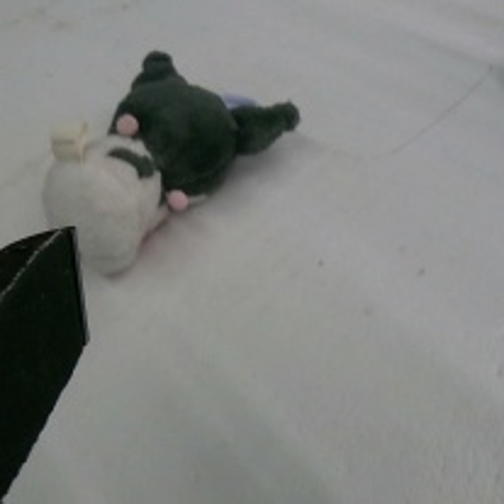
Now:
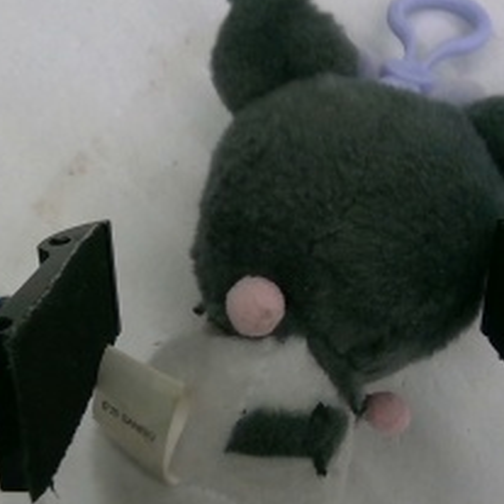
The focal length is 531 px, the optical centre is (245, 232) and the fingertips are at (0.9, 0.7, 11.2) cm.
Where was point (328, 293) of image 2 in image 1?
[156, 126]
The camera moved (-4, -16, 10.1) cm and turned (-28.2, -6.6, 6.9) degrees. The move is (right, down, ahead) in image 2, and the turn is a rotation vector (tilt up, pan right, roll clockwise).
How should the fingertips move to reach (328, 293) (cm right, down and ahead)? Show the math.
In image 1: (156, 126)
Lens distortion: small
With the camera's turn undone = (156, 126) rotated by (28.2, 6.6, -6.9) degrees = (171, -188)
Shift in y = -188 − 293 = -481 px
Pixels from centre = -188 − 232 = -420 px
Depth = (focal length × move down − pixels from centre × move ahead) ÷ shift = (531 × (-16) − (-420) × 10.1) ÷ (-481) = (-8496 − (-4242)) ÷ (-481) = -4254 ÷ (-481) = 8.8 cm
Right of the camera = (x − centre x) × depth ÷ focal length = (328 − 245) × 8.8 ÷ 531 = 1.4 cm
Down from the camera = (y − centre y) × depth ÷ focal length = (293 − 232) × 8.8 ÷ 531 = 1.0 cm
From the fingertips = (right, down, depth) − fingertips = (1.4, 1.0, 8.8) − (0.9, 0.7, 11.2) = (0.5, 0.3, -2.4) cm
If I closed now, would that point be between the fingertips? yes
